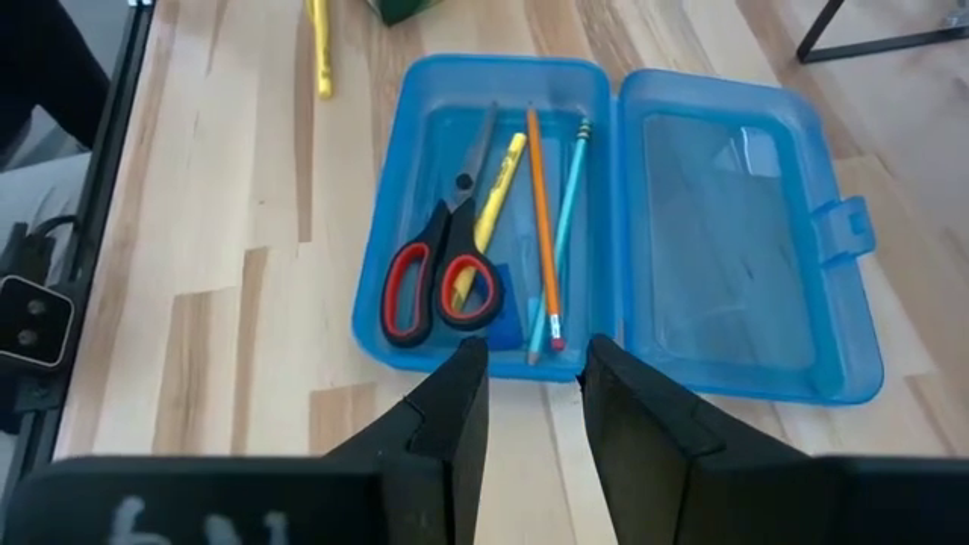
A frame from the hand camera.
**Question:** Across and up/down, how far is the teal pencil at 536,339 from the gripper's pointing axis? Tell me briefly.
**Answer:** Go 1.6 centimeters right and 7.7 centimeters down.

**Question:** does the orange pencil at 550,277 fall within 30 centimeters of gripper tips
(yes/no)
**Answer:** yes

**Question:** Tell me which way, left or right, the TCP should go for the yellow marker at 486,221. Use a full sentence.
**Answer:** The yellow marker at 486,221 is positioned to the gripper's left.

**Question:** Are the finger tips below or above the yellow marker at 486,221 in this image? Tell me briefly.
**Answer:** In the image, the finger tips are below the yellow marker at 486,221.

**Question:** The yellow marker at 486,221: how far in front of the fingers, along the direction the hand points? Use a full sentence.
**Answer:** The along-axis distance from the fingertips to the yellow marker at 486,221 works out to 20.7 centimeters.

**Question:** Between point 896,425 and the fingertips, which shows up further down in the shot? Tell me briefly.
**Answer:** Point 896,425 is further down in the shot.

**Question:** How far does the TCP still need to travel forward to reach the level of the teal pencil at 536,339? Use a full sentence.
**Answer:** The fingertips would come level with the teal pencil at 536,339 after a forward move of 15.3 centimeters.

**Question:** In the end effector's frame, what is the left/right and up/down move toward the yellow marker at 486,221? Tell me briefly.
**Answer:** It's 1.3 centimeters left and 2.2 centimeters down.

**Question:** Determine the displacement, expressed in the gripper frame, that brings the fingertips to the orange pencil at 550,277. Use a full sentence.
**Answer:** It's 2.5 centimeters right, 4.9 centimeters down and 17.9 centimeters forward in the gripper's frame.

